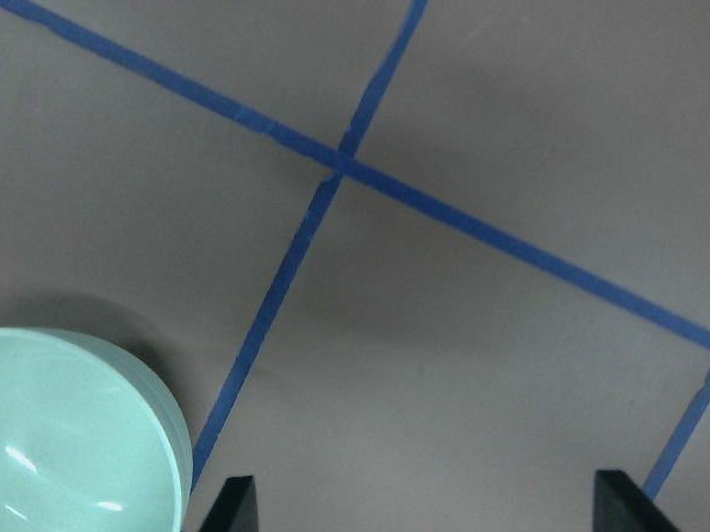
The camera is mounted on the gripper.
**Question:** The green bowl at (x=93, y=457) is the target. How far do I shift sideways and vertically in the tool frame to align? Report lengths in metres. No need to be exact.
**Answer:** left: 0.17 and down: 0.06

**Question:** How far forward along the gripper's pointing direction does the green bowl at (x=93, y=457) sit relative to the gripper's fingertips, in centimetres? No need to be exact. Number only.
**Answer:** 15

